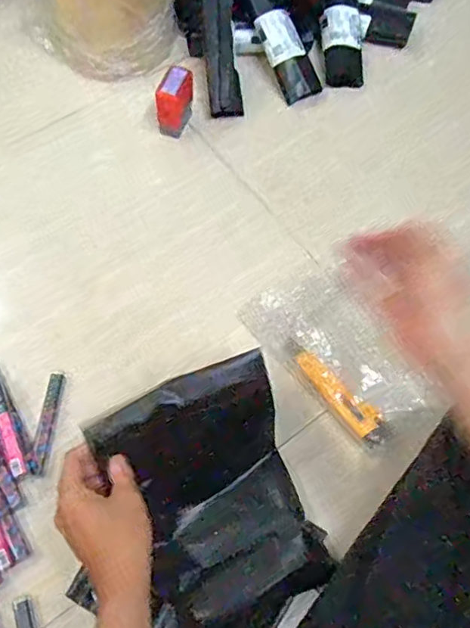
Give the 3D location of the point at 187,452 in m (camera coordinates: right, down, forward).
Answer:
(-0.052, 0.149, 0.600)

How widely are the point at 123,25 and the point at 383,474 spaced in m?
0.72

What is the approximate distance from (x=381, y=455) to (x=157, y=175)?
51.7 cm

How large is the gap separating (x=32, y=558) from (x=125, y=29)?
0.73m

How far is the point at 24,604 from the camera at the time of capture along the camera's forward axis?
1.878 ft

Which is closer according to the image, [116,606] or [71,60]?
[116,606]

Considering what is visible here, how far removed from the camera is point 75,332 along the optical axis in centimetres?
72.3

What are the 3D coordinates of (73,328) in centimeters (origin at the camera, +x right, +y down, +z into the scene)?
(-20.9, 1.9, 72.5)

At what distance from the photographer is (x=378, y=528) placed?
56.3 cm

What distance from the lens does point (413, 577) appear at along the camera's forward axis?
532 millimetres

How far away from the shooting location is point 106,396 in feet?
2.25

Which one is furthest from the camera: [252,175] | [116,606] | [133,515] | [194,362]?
[252,175]

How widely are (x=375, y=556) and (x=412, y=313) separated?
25.5cm

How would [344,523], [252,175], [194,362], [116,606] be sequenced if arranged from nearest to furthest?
[116,606]
[344,523]
[194,362]
[252,175]

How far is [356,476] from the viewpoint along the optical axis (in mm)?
661

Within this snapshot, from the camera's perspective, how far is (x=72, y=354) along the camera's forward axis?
710 mm

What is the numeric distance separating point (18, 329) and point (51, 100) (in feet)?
1.41

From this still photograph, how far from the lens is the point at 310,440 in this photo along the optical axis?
0.68 m

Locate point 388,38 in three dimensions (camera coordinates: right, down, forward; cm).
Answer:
(25.7, -46.0, 96.8)

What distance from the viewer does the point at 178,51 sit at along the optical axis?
3.063 feet

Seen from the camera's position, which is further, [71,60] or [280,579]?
[71,60]

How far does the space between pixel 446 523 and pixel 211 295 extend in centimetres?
38.5
